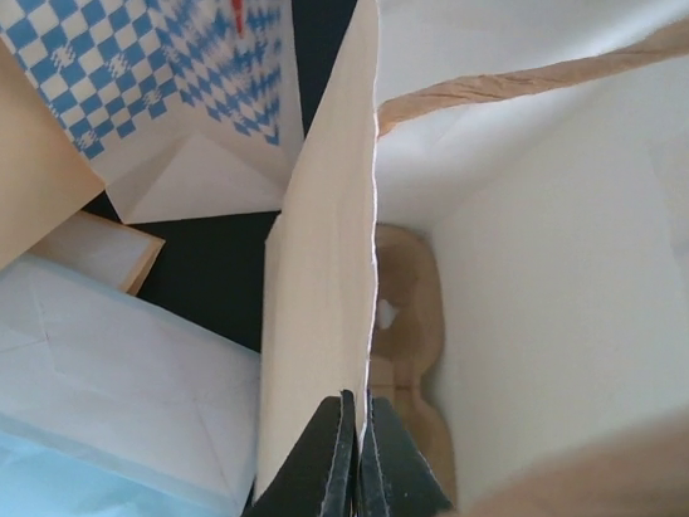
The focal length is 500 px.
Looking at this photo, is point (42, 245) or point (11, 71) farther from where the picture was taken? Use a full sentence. Of point (42, 245) and point (11, 71), the one farther from the camera is point (42, 245).
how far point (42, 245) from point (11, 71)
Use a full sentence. The real-world distance between point (42, 245) and point (11, 71) is approximately 12.9cm.
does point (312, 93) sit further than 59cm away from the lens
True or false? false
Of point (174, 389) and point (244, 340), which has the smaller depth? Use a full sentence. For point (174, 389) versus point (244, 340), closer to the camera is point (174, 389).
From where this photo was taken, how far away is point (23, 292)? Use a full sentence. Point (23, 292) sits 31.7cm from the camera.
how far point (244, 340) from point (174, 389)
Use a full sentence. The direct distance between point (244, 340) and point (174, 389) works out to 6.9cm.
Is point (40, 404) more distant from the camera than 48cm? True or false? false
